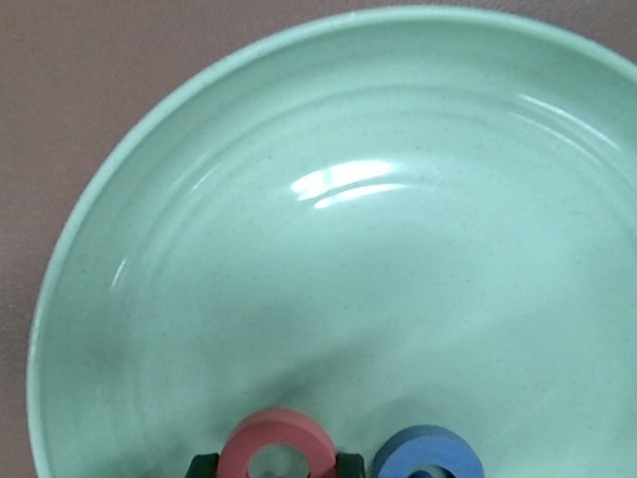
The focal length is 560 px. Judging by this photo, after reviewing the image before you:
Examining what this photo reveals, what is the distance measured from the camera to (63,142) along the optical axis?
15.9 cm

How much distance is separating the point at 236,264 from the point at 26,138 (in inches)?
2.74

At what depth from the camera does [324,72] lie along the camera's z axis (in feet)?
0.471

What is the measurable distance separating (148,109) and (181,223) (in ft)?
0.110

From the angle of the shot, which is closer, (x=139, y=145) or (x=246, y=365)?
(x=139, y=145)

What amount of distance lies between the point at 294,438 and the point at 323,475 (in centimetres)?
1.3

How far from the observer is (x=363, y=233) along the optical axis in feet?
0.518

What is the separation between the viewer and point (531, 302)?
0.524ft

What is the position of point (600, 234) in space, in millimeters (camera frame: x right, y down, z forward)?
(79, -1, 157)

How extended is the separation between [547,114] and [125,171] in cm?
10.9

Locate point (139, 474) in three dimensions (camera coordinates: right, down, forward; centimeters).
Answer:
(-5.2, 6.9, 15.7)

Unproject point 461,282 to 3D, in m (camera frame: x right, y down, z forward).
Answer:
(0.041, 0.013, 0.159)

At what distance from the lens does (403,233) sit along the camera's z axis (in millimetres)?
158

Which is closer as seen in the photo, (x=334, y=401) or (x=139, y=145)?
(x=139, y=145)

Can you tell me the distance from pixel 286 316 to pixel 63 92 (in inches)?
3.50

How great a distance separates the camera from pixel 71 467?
14.3 centimetres

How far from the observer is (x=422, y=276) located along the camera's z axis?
0.159 meters

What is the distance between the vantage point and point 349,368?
0.529 ft

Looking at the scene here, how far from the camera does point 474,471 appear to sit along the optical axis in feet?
0.513

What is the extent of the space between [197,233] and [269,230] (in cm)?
2.0
